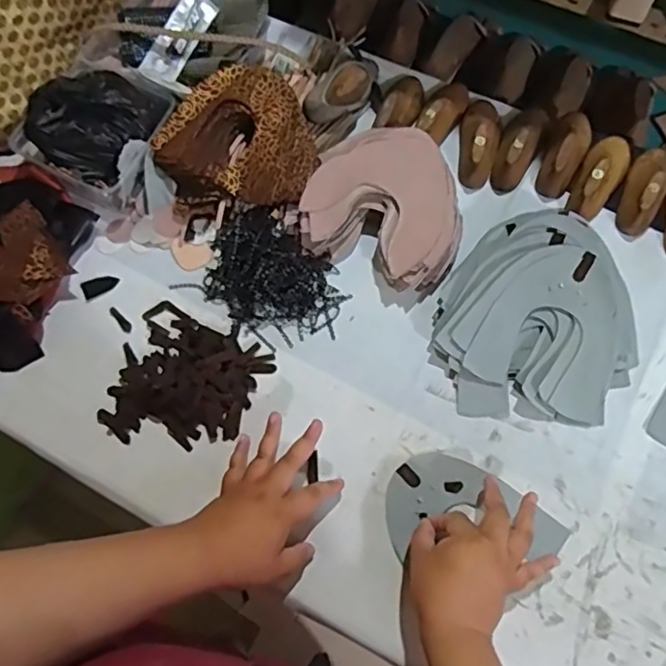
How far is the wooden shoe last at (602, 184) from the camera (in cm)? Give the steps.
Endpoints: (622, 137), (576, 213)
Real size ≈ 11.1 cm
Size in pixels = √((622 − 576)² + (213 − 137)²) = 89 px
Focal length ≈ 590 px
Distance = focal length × real size / size in pixels = 590 × 11.1 / 89 = 73.6 cm
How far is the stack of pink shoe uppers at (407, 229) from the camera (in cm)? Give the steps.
Endpoints: (399, 127), (399, 293)
Real size ≈ 20.3 cm
Size in pixels = 293 − 127 = 166 px
Distance = focal length × real size / size in pixels = 590 × 20.3 / 166 = 72.2 cm
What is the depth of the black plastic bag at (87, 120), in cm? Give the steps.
Endpoints: (40, 86), (147, 140)
Real size ≈ 14.7 cm
Size in pixels = √((147 − 40)² + (140 − 86)²) = 120 px
Distance = focal length × real size / size in pixels = 590 × 14.7 / 120 = 72.3 cm
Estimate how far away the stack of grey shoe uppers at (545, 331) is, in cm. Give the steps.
Endpoints: (547, 208), (547, 420)
Real size ≈ 23.7 cm
Size in pixels = 420 − 208 = 212 px
Distance = focal length × real size / size in pixels = 590 × 23.7 / 212 = 66.0 cm
